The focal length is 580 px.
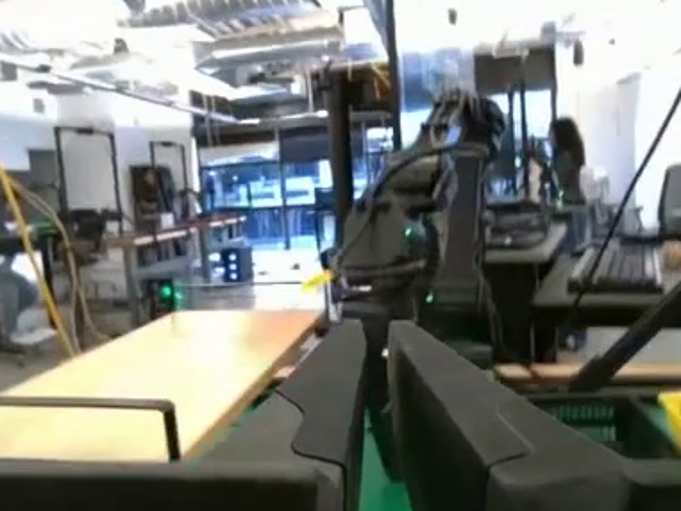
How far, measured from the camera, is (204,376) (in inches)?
18.23

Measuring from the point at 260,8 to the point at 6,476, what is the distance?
183.97 inches

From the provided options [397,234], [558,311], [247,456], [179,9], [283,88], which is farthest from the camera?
[283,88]

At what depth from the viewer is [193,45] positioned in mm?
4899

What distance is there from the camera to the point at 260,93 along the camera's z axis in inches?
204.43

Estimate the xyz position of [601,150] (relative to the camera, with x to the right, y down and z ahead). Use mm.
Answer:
(1788, -718, 4017)

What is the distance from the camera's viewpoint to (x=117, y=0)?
4336mm

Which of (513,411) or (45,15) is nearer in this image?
(513,411)

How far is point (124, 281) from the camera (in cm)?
455.1

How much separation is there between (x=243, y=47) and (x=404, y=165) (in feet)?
15.406

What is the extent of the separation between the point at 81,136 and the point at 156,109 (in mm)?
716

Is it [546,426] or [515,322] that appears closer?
[546,426]

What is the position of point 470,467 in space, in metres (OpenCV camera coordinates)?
(0.014, 0.023, 0.063)

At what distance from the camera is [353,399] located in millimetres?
74

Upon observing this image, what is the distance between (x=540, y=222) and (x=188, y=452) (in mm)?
1157

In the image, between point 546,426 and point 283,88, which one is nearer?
point 546,426

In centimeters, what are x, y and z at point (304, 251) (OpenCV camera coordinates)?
(-30.6, -3.8, 489.3)

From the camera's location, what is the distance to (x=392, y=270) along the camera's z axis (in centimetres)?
52.7

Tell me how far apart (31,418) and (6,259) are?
4359 millimetres

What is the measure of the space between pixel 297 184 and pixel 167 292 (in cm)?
140.0

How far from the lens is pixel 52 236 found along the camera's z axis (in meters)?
4.332

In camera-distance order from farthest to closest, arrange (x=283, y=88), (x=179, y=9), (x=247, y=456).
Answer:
(x=283, y=88), (x=179, y=9), (x=247, y=456)

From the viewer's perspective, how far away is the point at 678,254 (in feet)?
4.210
